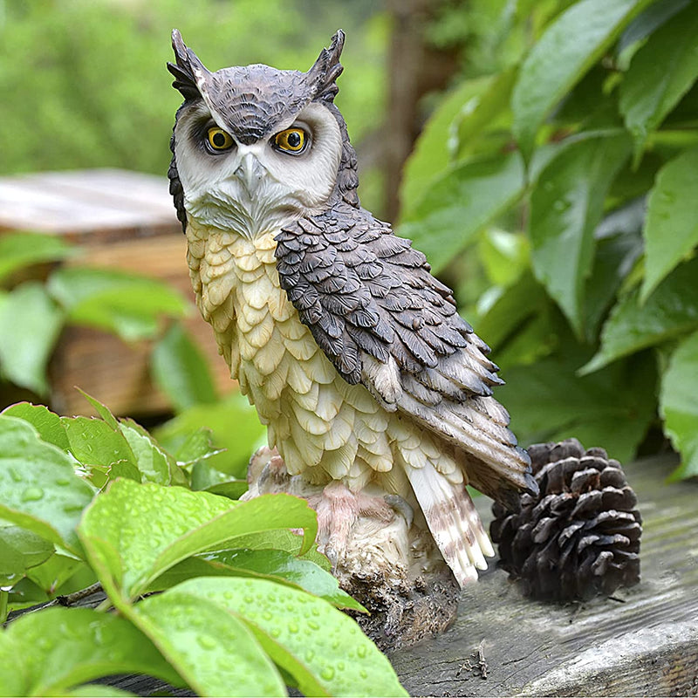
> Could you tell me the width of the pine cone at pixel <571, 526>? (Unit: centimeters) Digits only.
5.1
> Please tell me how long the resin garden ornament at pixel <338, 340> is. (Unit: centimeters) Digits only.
20.2
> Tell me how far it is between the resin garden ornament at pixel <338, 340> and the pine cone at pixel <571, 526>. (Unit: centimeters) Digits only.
11.6
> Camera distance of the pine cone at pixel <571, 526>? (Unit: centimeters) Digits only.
46.4
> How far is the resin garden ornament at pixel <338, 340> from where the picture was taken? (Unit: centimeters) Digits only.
41.0
